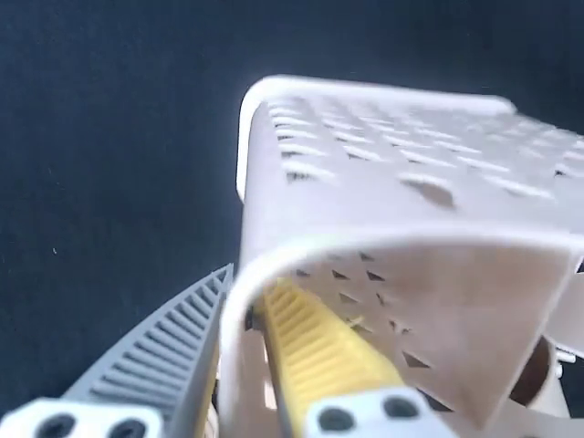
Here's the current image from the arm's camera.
Measured from the camera, the spot at pixel (135, 280) is 23 cm away.
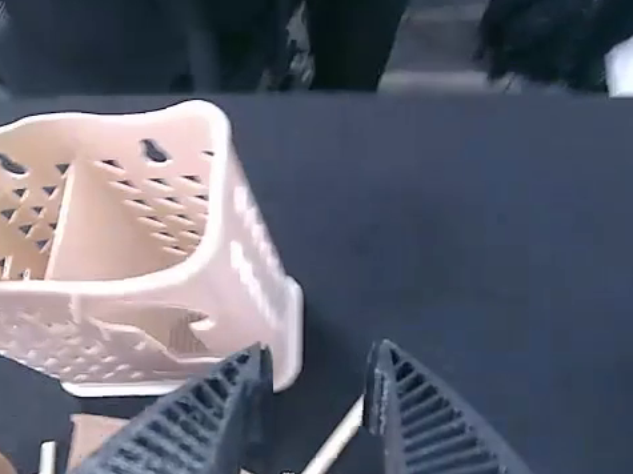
Measured from the camera, the chopstick located at (332, 442) is 31 cm away.
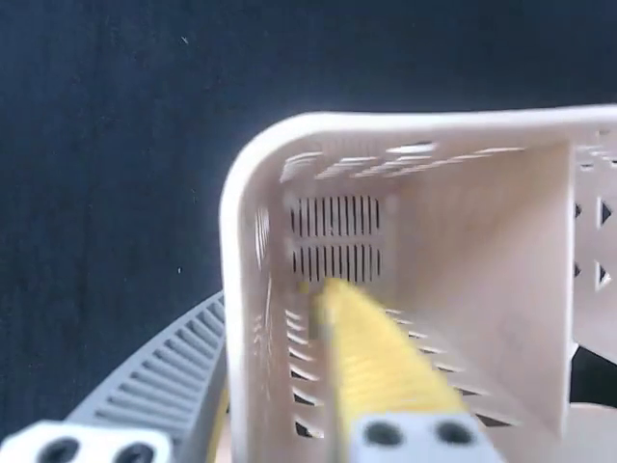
Measured from the camera, the spot at pixel (172, 146) is 23 cm away.
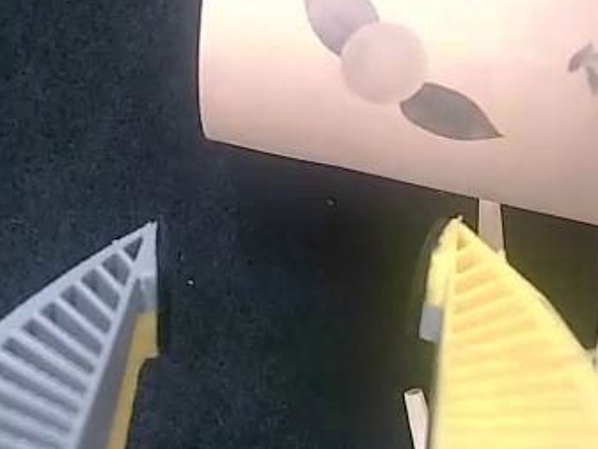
Measured from the camera, the spot at pixel (187, 412) is 18 cm away.
